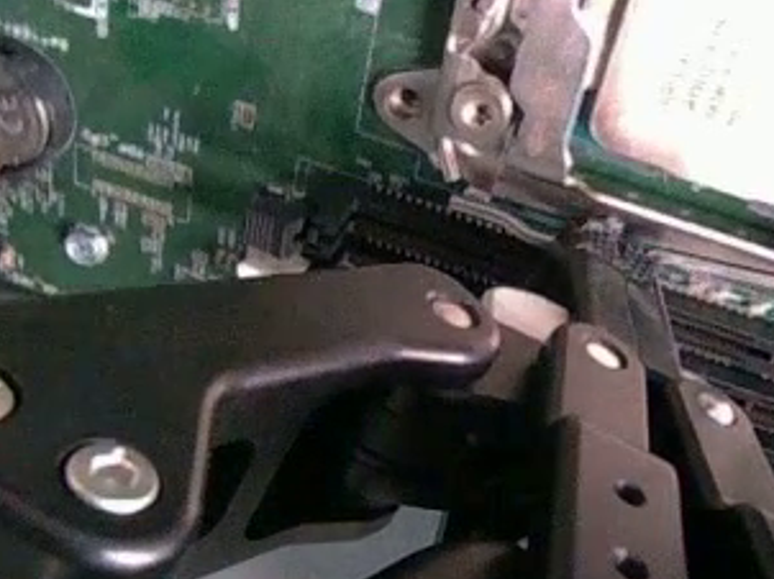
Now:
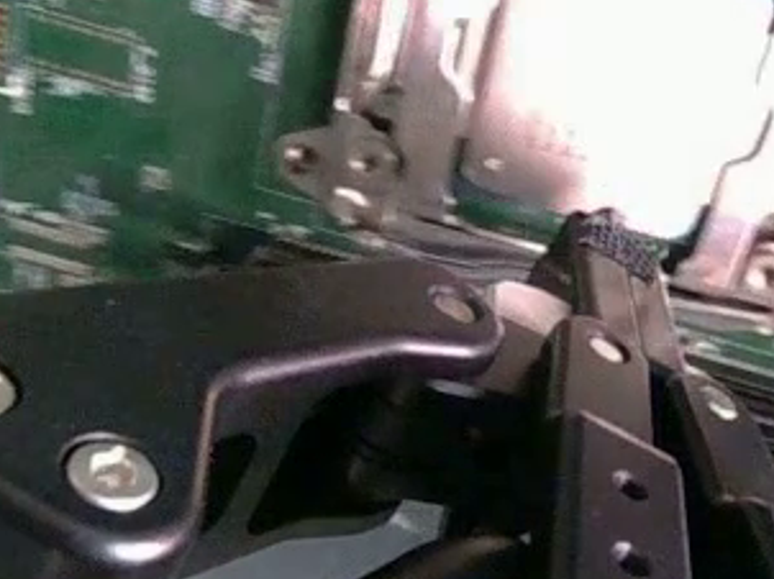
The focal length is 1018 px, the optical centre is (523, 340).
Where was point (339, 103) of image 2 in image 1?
[450, 42]
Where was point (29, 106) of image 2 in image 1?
[110, 29]
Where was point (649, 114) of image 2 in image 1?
out of view
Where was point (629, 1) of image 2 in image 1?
out of view
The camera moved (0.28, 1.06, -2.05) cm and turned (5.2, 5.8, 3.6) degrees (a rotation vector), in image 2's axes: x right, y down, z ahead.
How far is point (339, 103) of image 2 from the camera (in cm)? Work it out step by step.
In image 1: (450, 42)
Lens distortion: small
Without the rotation = (450, 42) rotated by (-5.2, -5.8, -3.6) degrees = (332, 145)
Parallax in y = 145 − 103 = 42 px
Pixels from centre = 145 − 340 = -195 px
Depth = (focal length × move down − pixels from centre × move ahead) / parallax = (1018 × 1.06 − (-195) × (-2.05)) / 42 = (1079.08 − 399.75) / 42 = 679.33 / 42 = 16.2 cm
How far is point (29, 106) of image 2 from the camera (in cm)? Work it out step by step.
In image 1: (110, 29)
Lens distortion: small
Without the rotation = (110, 29) rotated by (-5.2, -5.8, -3.6) degrees = (-21, 145)
Parallax in x = -21 − 29 = -50 px
Pixels from centre = -21 − 523 = -544 px
Depth = (focal length × move right − pixels from centre × move ahead) / parallax = (1018 × 0.28 − (-544) × (-2.05)) / (-50) = (285.04 − 1115.2) / (-50) = -830.16 / (-50) = 16.6 cm
